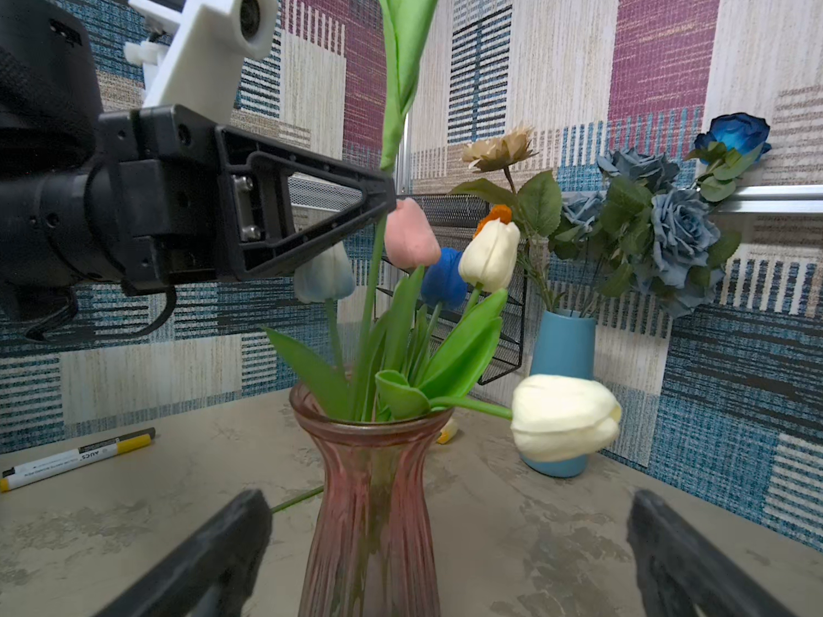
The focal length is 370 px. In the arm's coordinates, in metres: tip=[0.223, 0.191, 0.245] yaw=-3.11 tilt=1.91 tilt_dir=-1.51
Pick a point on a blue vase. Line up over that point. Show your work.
Blue vase: pixel (564, 348)
Going straight down, the gripper lands: below the image
Gap right in the image ≈ 0.171 m
Gap up in the image ≈ 0.405 m
Image right, in the arm's axes = (cos(yaw), sin(yaw)) = (cos(-3.11), sin(-3.11)) = (-1.000, -0.032)
Image up, in the arm's axes = (-sin(yaw), cos(yaw)) = (0.032, -1.000)
Move = gap right × image right + gap up × image up = 0.171 × (-1.000, -0.032) + 0.405 × (0.032, -1.000) = (-0.158, -0.410) m
Goal = tip + move = (0.223, 0.191) + (-0.158, -0.410) = (0.065, -0.219) m
Length of the move = √((-0.158)² + (-0.410)²) = 0.439 m
Lined up to begin with (within 0.02 m)? 0.439 ≥ 0.02, so no
